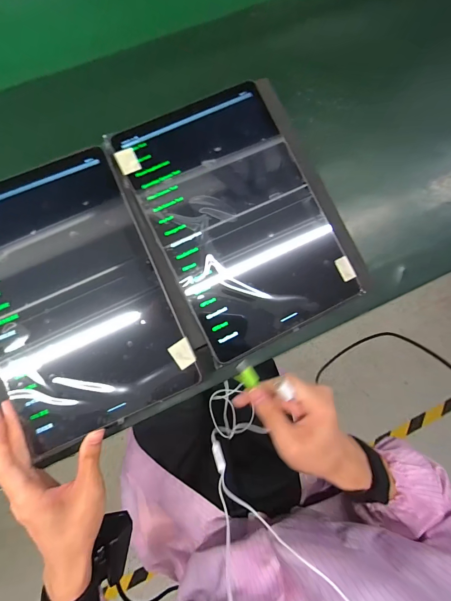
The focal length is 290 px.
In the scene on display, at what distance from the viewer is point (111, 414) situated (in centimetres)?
26.9

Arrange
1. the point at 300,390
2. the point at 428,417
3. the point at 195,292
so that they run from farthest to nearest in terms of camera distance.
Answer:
the point at 428,417 > the point at 195,292 > the point at 300,390

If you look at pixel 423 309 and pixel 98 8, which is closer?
pixel 98 8

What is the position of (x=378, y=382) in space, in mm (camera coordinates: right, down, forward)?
(565, 303, 1063)

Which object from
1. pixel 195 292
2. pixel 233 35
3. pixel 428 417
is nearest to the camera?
pixel 195 292

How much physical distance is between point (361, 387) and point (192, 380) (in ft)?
3.37

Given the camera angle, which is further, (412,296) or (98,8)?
(412,296)

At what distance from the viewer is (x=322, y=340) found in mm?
1077

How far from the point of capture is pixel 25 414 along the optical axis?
0.26m

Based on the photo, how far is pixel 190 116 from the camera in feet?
0.96

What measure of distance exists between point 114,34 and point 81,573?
0.56 m

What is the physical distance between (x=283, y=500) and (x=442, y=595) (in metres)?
0.21

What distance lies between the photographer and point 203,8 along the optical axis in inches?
13.58

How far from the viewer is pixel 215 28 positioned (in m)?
0.33

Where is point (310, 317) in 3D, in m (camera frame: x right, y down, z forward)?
(0.087, 0.017, 0.293)

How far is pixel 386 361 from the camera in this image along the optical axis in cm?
104.2

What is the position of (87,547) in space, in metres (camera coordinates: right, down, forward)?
(-0.123, 0.220, 0.256)

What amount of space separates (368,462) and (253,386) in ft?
0.48

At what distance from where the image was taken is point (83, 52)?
33.4 centimetres

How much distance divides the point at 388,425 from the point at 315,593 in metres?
1.05

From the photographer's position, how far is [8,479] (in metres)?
0.23

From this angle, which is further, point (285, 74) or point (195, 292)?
point (285, 74)

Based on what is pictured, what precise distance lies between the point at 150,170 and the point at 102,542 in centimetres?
38.8
